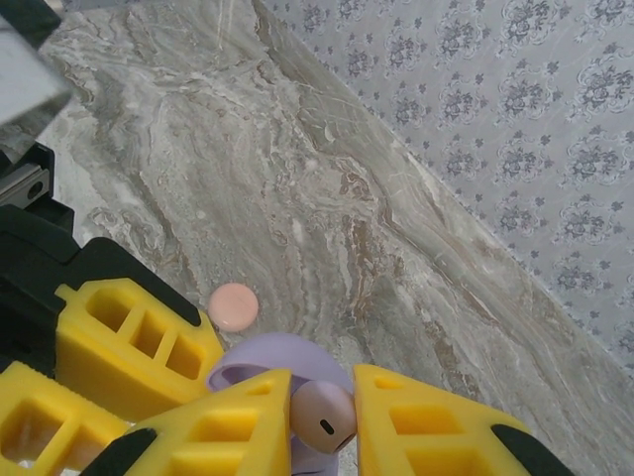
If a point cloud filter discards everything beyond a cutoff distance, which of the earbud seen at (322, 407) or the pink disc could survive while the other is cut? the earbud
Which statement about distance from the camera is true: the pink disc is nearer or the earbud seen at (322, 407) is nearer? the earbud is nearer
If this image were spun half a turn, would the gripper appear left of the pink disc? yes
